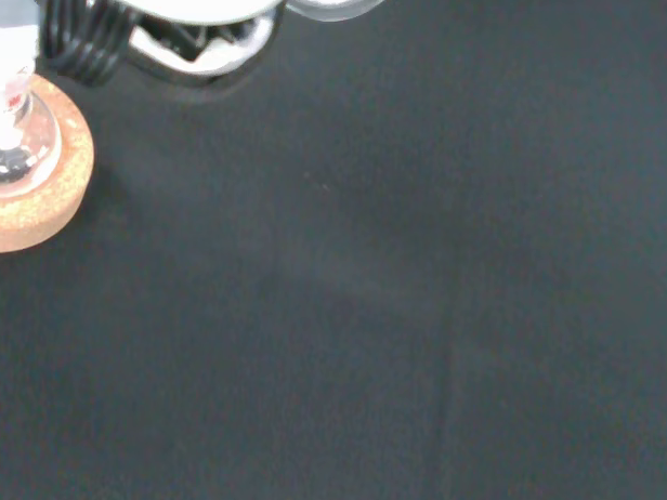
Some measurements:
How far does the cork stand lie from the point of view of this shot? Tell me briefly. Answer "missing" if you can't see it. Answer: The cork stand sits about 28.0 cm away.
